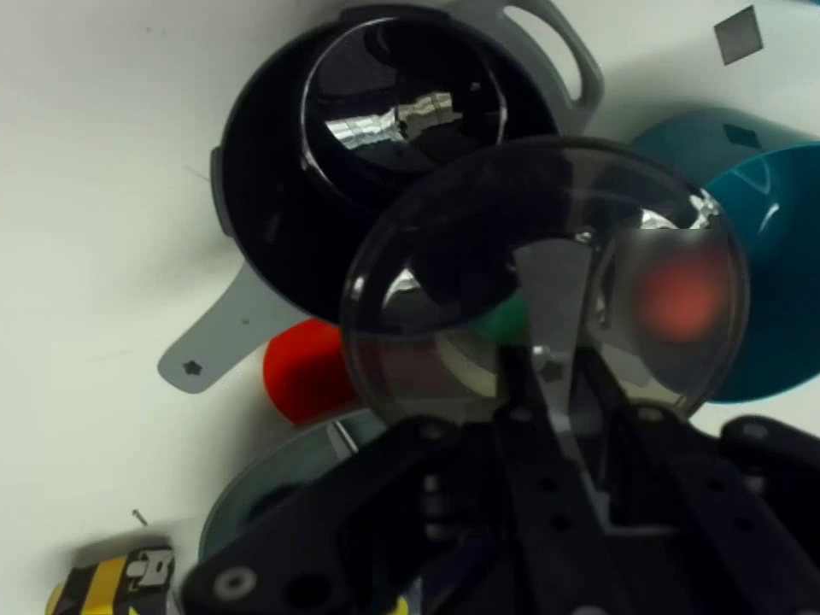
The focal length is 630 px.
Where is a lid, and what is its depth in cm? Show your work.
Pixel: (553, 233)
Edge pixels: (346, 284), (745, 270)
Span in the image = √((745 − 346)² + (284 − 270)²) = 399 px
Physical span ≈ 10.3 cm
Distance from the camera = focal length × physical span / span in the image = 630 × 10.3 / 399 = 16.3 cm
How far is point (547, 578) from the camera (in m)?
0.076
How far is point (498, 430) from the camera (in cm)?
12.3
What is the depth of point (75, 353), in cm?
31.8
